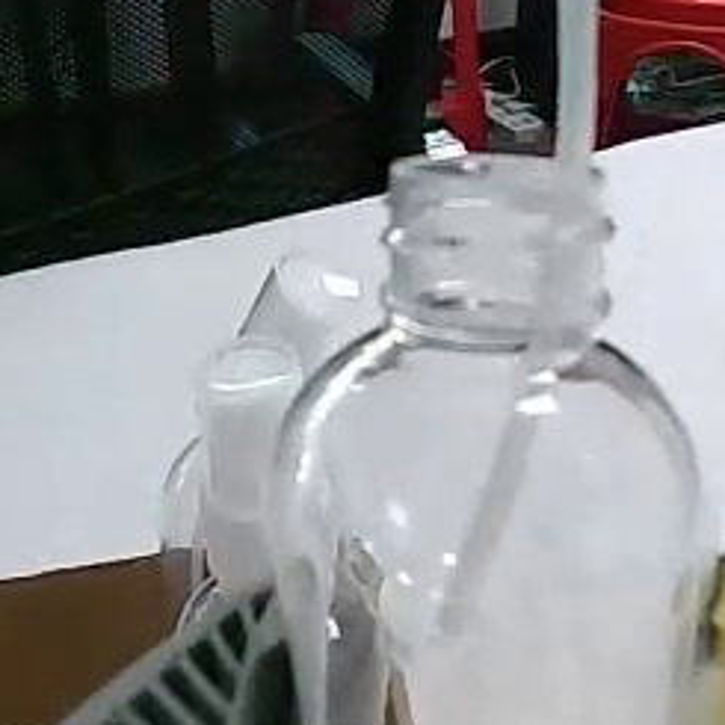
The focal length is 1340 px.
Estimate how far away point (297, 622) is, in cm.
12.5
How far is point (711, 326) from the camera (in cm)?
50.5
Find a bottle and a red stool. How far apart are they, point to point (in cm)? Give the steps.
Bottle: at (483, 471), depth: about 12.5 cm
Red stool: at (688, 19), depth: about 184.5 cm
Offset in the image plane: about 52.9 cm
Depth offset = 184.5 - 12.5 = 172.0 cm
Total distance = sqrt(offset in the image plane^2 + depth offset^2) = sqrt(52.9^2 + 172.0^2) = 180.0 cm
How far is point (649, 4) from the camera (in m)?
1.85
